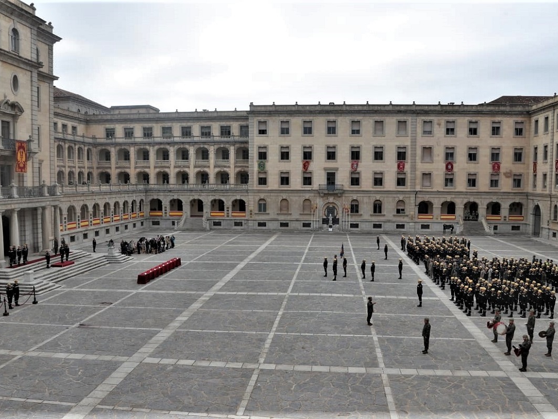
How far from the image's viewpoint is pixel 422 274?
3615 cm

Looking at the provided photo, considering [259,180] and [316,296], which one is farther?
[259,180]

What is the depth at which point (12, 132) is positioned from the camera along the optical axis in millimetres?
36140

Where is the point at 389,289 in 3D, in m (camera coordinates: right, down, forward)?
(7.30, 5.26, 30.97)

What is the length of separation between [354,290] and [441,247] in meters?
14.5

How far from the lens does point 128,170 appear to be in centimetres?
7264

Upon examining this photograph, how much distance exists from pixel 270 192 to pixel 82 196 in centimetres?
2581

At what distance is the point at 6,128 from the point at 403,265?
33505 millimetres

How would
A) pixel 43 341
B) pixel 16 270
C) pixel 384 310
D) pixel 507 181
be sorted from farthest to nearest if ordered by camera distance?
pixel 507 181 > pixel 16 270 > pixel 384 310 > pixel 43 341

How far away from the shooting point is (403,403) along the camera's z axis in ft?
48.6

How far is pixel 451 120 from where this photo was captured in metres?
64.1

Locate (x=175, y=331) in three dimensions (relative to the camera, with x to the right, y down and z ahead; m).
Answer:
(-4.88, 5.75, 22.03)

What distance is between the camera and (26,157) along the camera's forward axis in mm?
36651

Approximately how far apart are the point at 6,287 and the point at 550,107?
194ft

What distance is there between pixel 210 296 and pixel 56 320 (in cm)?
872

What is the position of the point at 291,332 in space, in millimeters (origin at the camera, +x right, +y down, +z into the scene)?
(582, 5719, 21713)

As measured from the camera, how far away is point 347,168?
65.7 m

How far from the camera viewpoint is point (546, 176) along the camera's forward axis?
5737 cm

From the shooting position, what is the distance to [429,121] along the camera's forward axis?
64587 mm

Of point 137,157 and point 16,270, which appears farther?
point 137,157

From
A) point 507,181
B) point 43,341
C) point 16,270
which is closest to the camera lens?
point 43,341

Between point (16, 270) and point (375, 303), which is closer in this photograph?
point (375, 303)

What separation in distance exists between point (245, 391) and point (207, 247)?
35.3 meters
